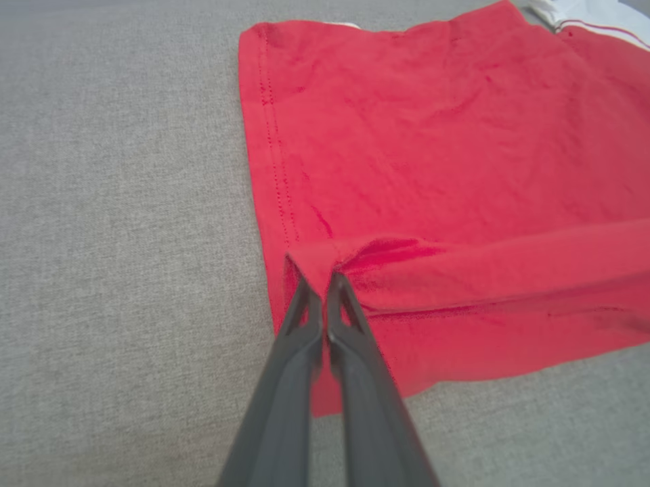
Operator: the depth at the spot at (498, 430) (centimeters)?
Robot: 14.2 cm
Operator: Depth to the spot at (582, 400), please. In centimeters, please.
Robot: 15.0 cm
Operator: Need depth of the spot at (424, 272) from the camera. In centimeters, please.
Robot: 12.1 cm
Operator: Guess how far the spot at (225, 132) is from the lens. In centimeters, please.
Robot: 18.8 cm
Operator: Report the depth value at the spot at (405, 230). In centimeters, please.
Robot: 16.7 cm
Operator: How far back from the lens is the spot at (113, 394) (centimeters)?
Robot: 13.1 cm
Operator: Estimate the camera's range to the spot at (501, 462). In centimeters, please.
Robot: 13.8 cm
